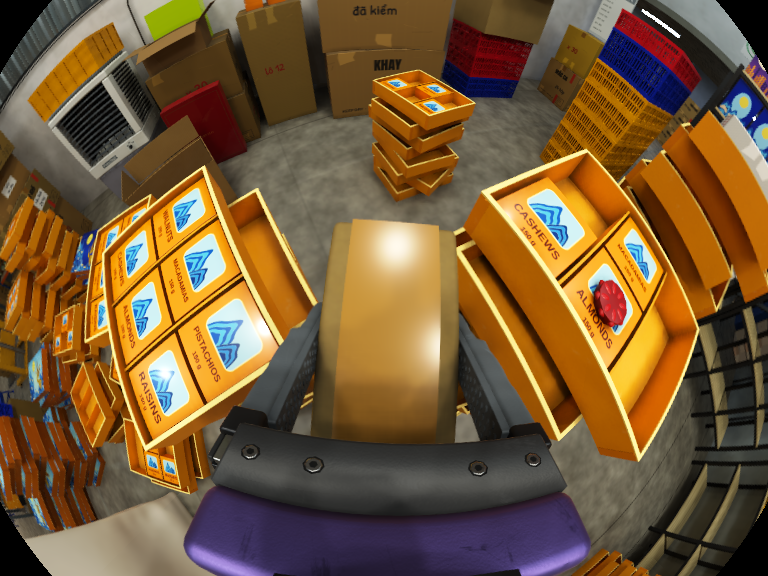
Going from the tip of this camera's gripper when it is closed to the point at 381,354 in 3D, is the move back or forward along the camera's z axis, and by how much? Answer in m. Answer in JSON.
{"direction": "back", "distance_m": 0.047}

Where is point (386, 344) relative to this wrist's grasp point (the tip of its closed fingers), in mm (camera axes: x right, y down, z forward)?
(-1, 7, -45)

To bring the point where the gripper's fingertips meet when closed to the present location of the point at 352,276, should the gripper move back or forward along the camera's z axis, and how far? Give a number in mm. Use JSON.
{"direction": "back", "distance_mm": 35}

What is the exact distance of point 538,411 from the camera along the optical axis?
0.890 feet

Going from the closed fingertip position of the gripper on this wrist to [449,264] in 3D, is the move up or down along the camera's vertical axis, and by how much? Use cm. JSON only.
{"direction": "up", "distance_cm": 3.2}

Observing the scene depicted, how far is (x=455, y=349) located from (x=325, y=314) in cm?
6.5

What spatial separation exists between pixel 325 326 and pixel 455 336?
0.06m

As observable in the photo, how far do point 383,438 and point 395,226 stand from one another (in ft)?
0.35

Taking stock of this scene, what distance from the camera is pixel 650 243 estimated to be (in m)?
0.28

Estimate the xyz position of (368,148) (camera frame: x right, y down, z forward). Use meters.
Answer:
(-0.102, -0.919, 1.578)

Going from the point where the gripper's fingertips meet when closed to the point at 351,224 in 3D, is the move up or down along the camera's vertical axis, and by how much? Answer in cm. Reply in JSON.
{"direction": "up", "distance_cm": 5.5}

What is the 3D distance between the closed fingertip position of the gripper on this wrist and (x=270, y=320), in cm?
17.8

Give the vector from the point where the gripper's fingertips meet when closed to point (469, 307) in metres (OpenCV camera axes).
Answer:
(0.116, 0.007, 0.185)

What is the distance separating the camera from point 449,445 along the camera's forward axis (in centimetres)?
5.5

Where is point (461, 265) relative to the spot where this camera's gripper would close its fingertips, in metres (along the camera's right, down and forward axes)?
(0.095, -0.048, 0.156)

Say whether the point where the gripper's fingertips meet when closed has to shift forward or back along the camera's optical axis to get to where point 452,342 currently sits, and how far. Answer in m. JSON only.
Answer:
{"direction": "back", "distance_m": 0.043}

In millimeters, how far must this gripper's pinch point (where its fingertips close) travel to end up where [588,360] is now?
230

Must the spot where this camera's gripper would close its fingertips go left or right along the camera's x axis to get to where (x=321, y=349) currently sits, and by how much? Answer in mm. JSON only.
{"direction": "left", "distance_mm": 32}

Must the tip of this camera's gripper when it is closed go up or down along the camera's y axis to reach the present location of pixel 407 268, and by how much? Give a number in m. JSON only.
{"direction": "up", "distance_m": 0.030}

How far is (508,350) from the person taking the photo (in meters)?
0.30
